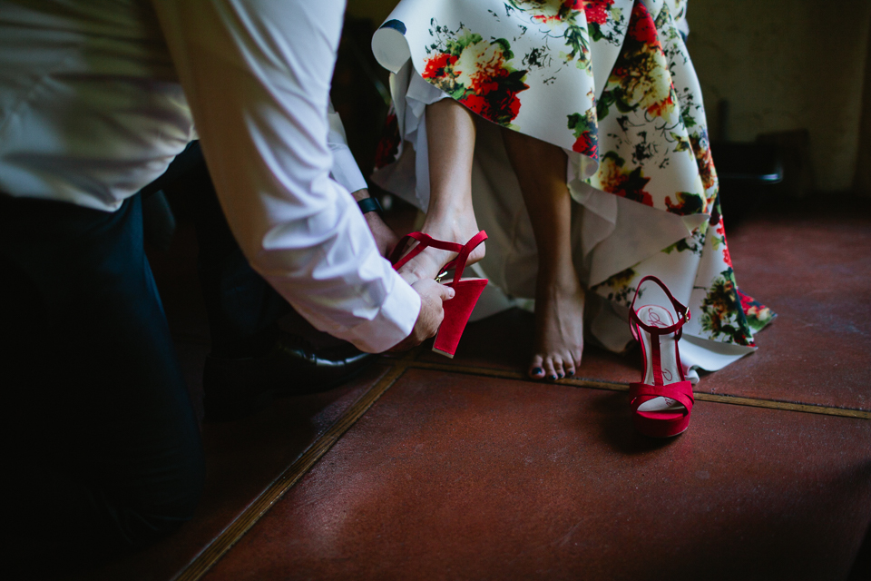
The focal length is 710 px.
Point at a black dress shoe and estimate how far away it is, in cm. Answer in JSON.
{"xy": [275, 376], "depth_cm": 111.7}
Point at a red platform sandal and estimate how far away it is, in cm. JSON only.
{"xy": [660, 369], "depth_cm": 110.8}
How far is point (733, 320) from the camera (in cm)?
121.7
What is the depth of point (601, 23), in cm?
119.4
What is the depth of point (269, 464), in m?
1.01
